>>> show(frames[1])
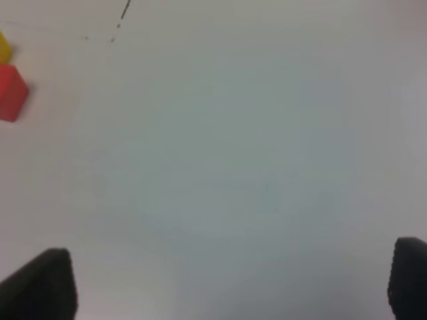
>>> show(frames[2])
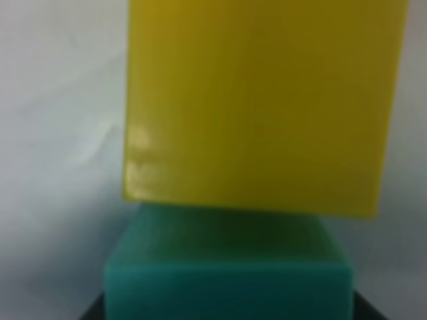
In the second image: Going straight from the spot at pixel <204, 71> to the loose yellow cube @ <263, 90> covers 0.01 m.
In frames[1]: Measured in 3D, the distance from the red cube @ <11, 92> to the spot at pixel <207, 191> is 0.19 m.
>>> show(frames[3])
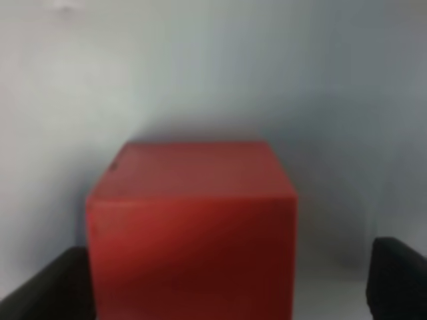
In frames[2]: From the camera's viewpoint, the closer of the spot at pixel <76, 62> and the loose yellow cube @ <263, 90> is the loose yellow cube @ <263, 90>.
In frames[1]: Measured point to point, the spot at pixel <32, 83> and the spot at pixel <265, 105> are 0.23 m apart.
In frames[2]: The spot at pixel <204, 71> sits 0.09 m from the camera.
